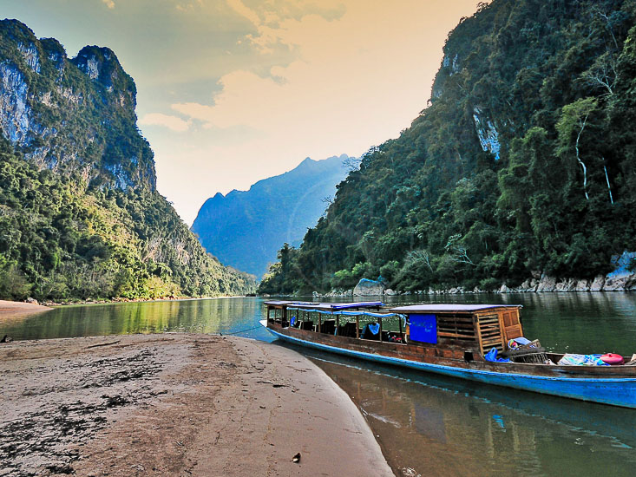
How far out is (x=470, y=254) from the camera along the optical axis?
4883 centimetres

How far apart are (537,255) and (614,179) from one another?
37.6 feet

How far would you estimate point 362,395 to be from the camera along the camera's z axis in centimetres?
868

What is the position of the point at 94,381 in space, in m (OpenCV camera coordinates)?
(-5.41, 3.52, 8.84)

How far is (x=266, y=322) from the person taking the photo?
2194cm

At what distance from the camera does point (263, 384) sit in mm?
8622

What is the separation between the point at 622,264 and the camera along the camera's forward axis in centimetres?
3033

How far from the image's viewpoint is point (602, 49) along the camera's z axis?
132ft

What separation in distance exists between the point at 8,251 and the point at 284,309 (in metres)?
66.7

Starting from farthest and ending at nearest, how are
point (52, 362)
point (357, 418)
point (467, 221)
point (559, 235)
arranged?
1. point (467, 221)
2. point (559, 235)
3. point (52, 362)
4. point (357, 418)

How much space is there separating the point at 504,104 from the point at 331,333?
185 ft

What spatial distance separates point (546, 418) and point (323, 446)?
4556 millimetres

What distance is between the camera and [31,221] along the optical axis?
77801 millimetres

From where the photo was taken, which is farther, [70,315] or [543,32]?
[543,32]

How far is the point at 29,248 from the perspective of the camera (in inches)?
2693

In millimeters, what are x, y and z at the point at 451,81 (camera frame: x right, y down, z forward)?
(30413, -35045, 71613)

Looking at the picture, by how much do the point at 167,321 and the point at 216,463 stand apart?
101ft

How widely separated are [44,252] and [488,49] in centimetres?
9859

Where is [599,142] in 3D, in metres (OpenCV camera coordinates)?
(31.86, -10.76, 34.21)

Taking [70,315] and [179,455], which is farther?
[70,315]

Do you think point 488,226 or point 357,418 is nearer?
point 357,418

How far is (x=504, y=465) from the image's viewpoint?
4583 mm

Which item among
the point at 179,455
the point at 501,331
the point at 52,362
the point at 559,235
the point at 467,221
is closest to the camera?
the point at 179,455
